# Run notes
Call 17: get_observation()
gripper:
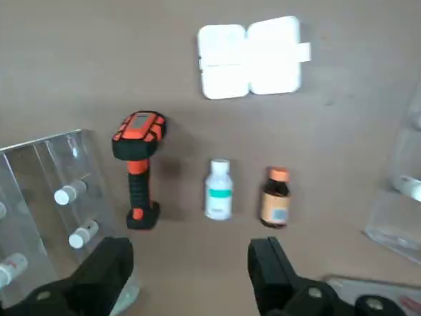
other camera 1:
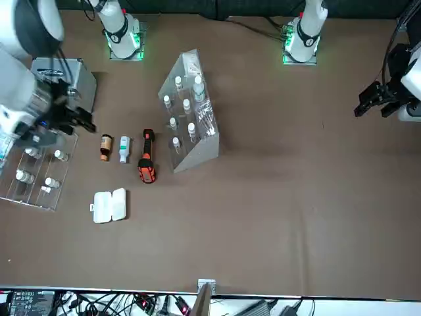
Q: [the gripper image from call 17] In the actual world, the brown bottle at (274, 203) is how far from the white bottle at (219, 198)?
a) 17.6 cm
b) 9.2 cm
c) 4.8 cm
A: b
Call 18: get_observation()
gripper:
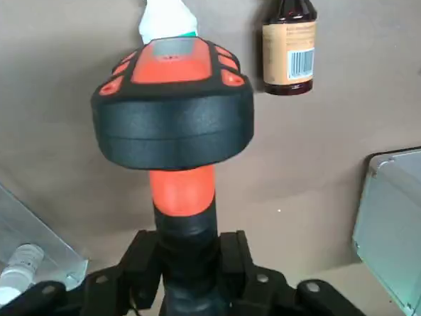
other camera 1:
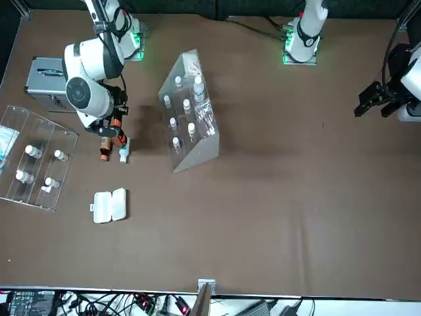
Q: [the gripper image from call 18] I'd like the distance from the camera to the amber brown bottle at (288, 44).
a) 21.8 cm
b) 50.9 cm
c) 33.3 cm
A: a
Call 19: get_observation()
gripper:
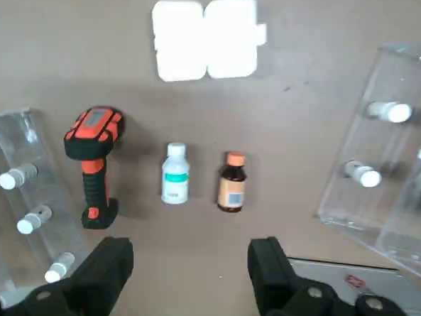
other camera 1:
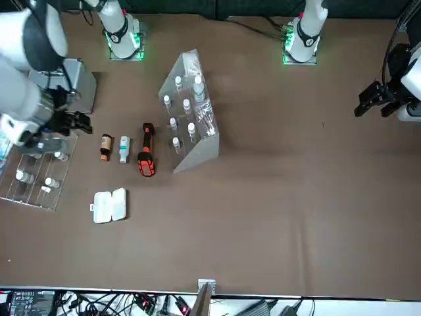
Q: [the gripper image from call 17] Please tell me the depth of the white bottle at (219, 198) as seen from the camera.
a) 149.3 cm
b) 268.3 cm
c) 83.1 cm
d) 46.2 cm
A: d
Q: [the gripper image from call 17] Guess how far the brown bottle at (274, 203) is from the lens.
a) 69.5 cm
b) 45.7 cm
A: b
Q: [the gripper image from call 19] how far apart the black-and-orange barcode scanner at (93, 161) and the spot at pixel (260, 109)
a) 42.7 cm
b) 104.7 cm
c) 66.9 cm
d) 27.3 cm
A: d
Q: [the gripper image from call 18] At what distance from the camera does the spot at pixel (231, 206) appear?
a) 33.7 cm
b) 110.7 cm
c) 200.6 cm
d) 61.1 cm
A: a
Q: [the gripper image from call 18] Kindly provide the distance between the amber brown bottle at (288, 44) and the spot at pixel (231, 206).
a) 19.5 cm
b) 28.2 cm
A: a
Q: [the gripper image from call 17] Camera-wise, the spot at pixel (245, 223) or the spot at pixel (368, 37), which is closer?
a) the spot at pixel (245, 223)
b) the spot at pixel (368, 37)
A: b
